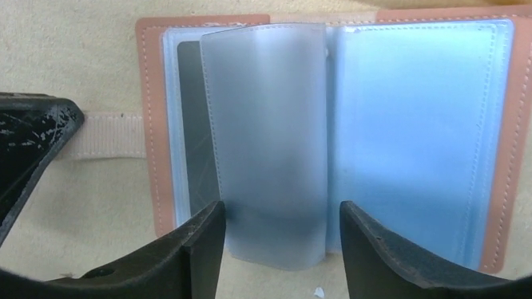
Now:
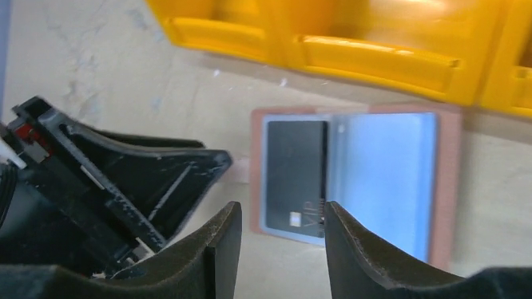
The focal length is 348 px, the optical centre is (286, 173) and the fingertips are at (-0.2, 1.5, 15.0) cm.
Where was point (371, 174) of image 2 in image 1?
[382, 127]
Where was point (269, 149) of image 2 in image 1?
[184, 94]
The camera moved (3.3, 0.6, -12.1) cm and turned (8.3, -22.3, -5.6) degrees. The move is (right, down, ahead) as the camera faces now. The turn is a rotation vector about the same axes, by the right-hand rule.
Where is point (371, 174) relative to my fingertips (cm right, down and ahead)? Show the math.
In image 1: (382, 127)
Lens distortion: small
Without the rotation = (382, 127) rotated by (-8.3, 22.3, 5.6) degrees = (556, 193)
Disparity in x = 556 - 371 = 185 px
Pixels from centre = 556 - 286 = 270 px
Depth = (focal length * move right - pixels from centre * move ahead) / disparity = (348 * 3.3 - 270 * (-12.1)) / 185 = (1148.4 - (-3267)) / 185 = 4415.4 / 185 = 23.9 cm
Right of the camera = (x - centre x) * depth / focal length = (371 - 286) * 23.9 / 348 = 5.8 cm
Down from the camera = (y - centre y) * depth / focal length = (174 - 173) * 23.9 / 348 = 0.1 cm
From the fingertips = (right, down, depth) - fingertips = (5.8, 0.1, 23.9) - (-0.2, 1.5, 15.0) = (6.0, -1.4, 8.9) cm
Between the fingers? no
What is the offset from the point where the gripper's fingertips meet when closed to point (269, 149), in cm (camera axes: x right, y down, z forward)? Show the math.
In image 1: (184, 94)
Lens distortion: small
Without the rotation = (184, 94) rotated by (-8.3, 22.3, 5.6) degrees = (328, 145)
Disparity in x = 328 - 269 = 59 px
Pixels from centre = 328 - 286 = 42 px
Depth = (focal length * move right - pixels from centre * move ahead) / disparity = (348 * 3.3 - 42 * (-12.1)) / 59 = (1148.4 - (-508.2)) / 59 = 1656.6 / 59 = 28.1 cm
Right of the camera = (x - centre x) * depth / focal length = (269 - 286) * 28.1 / 348 = -1.4 cm
Down from the camera = (y - centre y) * depth / focal length = (149 - 173) * 28.1 / 348 = -1.9 cm
From the fingertips = (right, down, depth) - fingertips = (-1.4, -1.9, 28.1) - (-0.2, 1.5, 15.0) = (-1.2, -3.4, 13.1) cm
Between the fingers? no
